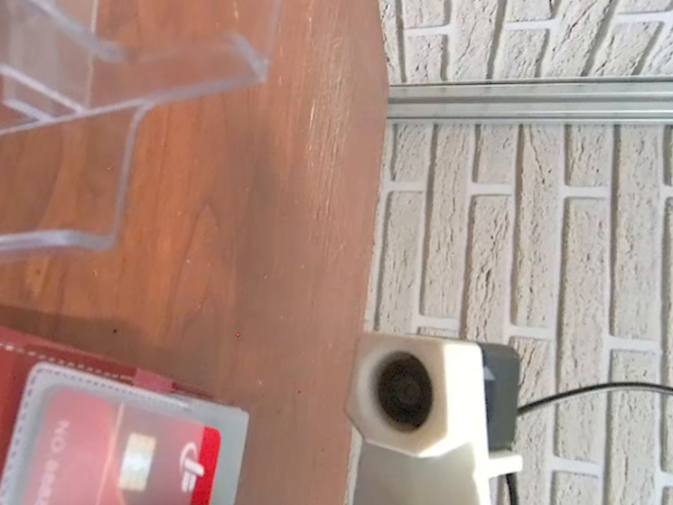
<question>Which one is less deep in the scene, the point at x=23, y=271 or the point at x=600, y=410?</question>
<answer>point at x=23, y=271</answer>
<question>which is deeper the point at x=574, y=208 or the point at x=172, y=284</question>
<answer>point at x=574, y=208</answer>
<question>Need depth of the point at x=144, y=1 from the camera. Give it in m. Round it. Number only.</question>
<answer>0.15</answer>
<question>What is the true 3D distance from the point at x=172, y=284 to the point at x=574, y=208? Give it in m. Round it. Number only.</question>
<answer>0.63</answer>
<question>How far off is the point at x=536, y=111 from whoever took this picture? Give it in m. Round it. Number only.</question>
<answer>0.75</answer>
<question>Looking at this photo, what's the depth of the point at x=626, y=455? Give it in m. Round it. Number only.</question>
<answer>0.67</answer>
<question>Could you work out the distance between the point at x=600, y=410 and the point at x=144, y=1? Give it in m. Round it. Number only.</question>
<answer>0.64</answer>
